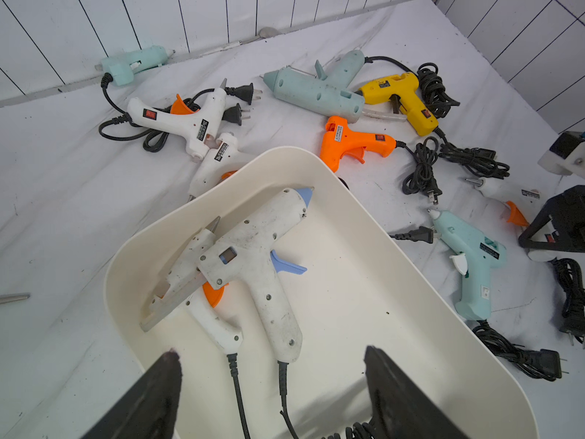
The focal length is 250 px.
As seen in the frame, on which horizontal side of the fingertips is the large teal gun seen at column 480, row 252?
right
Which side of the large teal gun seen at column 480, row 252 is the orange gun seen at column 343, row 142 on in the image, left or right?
left
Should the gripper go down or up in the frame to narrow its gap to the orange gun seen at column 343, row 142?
up
